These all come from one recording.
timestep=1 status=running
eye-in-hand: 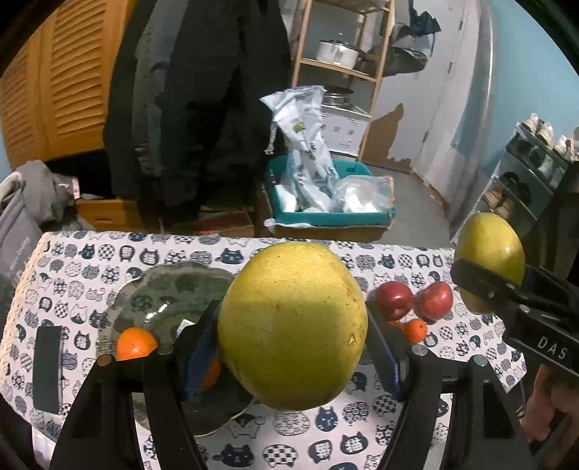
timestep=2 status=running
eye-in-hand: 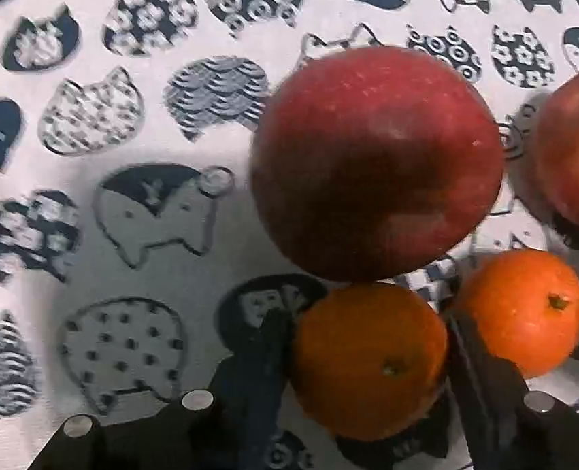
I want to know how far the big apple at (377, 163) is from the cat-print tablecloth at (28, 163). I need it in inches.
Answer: About 5.0 inches
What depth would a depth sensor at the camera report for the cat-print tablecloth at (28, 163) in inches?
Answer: About 5.2 inches
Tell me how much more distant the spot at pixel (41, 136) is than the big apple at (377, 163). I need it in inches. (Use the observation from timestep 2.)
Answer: About 1.9 inches
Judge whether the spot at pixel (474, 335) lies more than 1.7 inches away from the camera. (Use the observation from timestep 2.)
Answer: Yes
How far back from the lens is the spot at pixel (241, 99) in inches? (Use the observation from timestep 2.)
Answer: About 5.9 inches
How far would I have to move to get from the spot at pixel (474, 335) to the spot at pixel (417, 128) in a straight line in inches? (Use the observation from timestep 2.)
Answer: About 2.1 inches
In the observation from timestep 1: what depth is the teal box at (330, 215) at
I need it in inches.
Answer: About 21.7 inches
